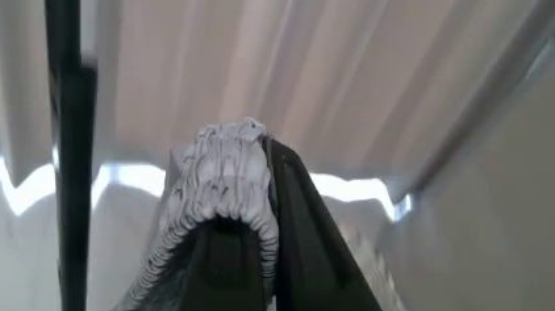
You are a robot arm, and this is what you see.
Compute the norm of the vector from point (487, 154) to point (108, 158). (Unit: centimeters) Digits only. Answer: 97.0
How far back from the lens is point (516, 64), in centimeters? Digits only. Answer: 112.5
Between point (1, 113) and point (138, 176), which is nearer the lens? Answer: point (1, 113)
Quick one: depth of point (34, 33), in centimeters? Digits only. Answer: 84.9
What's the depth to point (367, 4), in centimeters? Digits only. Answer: 105.5
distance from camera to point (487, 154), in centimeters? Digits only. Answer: 111.5
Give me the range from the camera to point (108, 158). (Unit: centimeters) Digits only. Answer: 111.0
